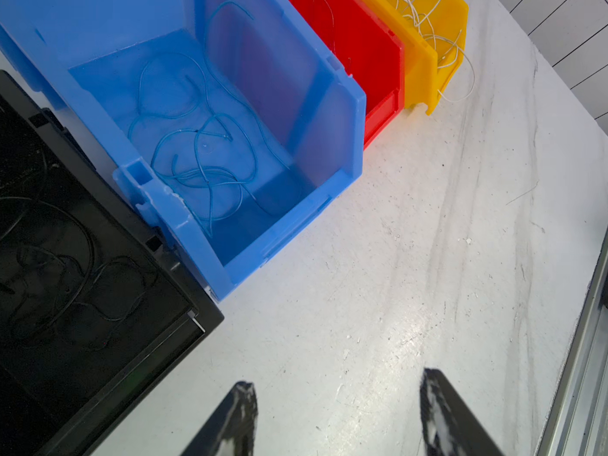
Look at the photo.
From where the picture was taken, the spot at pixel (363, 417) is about 9.9 in away.
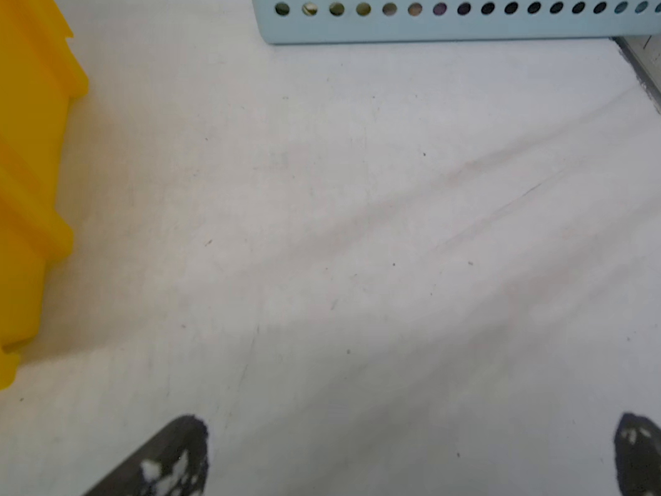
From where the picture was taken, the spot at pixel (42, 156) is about 7.7 in away.
